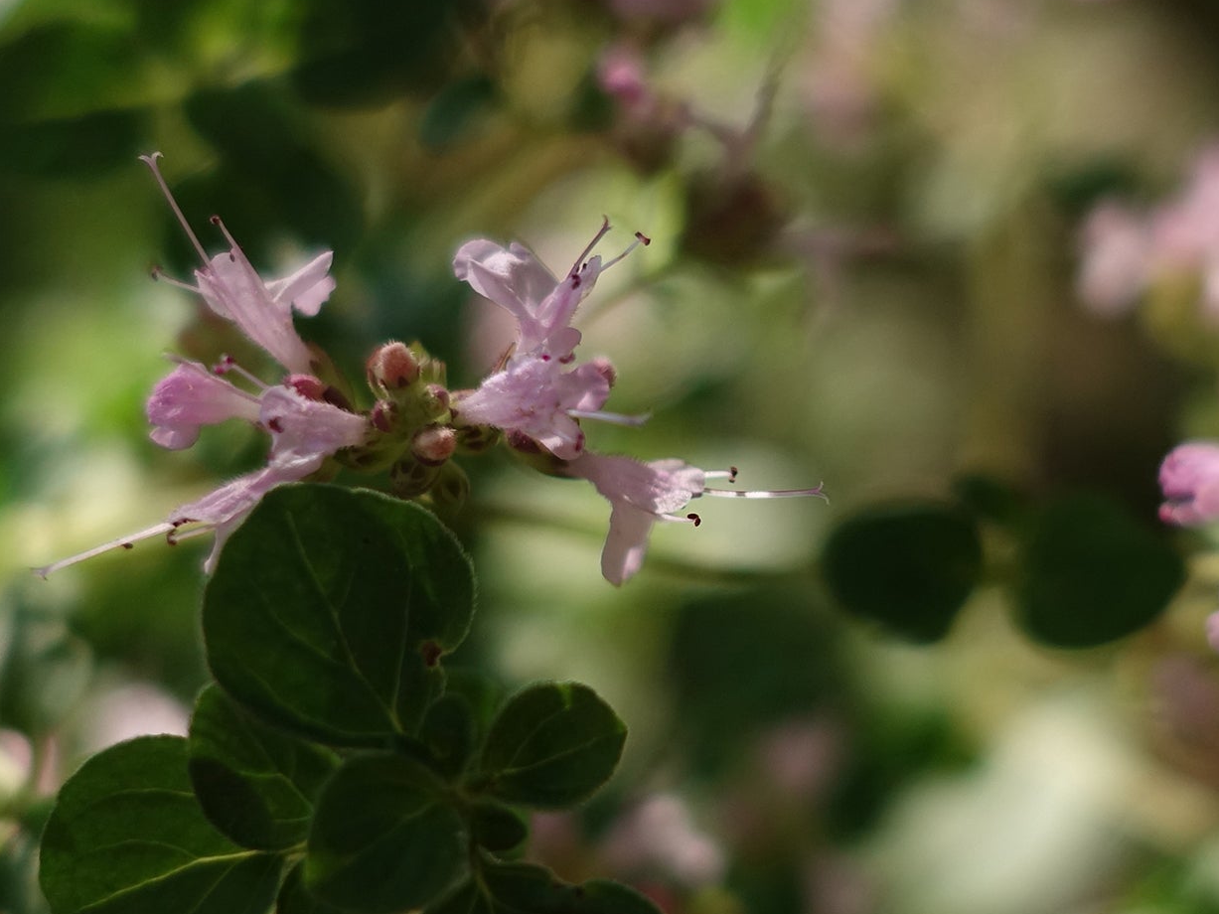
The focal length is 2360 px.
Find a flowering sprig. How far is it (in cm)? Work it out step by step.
Position in the image: (411, 400)
Opposite edges: (157, 384), (814, 490)
Span in pixels = √((814 − 157)² + (490 − 384)²) = 665 px
Actual span ≈ 2.7 cm
Distance = focal length × actual span ÷ span in pixels = 2360 × 2.7 ÷ 665 = 9.6 cm
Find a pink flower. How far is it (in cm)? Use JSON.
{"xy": [653, 504], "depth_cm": 9.5}
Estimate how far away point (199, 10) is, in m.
0.118
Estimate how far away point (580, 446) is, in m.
0.095
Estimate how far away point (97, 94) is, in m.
0.119
